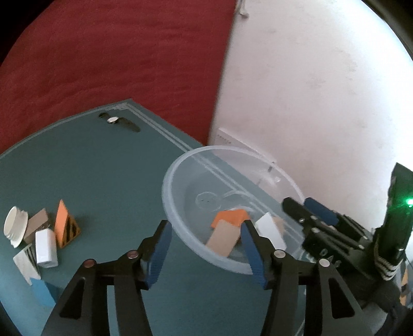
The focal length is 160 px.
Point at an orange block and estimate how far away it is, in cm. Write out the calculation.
Position in the image: (231, 216)
Opposite edges: (213, 220), (250, 216)
Span in the image = √((250 - 213)² + (220 - 216)²) = 37 px
Physical span ≈ 4.9 cm
Depth = focal length · physical span / span in the image = 160 · 4.9 / 37 = 21.2 cm
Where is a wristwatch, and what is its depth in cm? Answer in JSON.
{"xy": [118, 120], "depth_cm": 35.0}
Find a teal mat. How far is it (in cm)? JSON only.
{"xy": [103, 168], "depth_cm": 23.6}
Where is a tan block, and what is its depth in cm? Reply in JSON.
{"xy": [223, 240], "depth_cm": 17.7}
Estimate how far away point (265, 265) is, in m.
0.068
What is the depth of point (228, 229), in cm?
17.8
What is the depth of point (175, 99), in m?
0.654
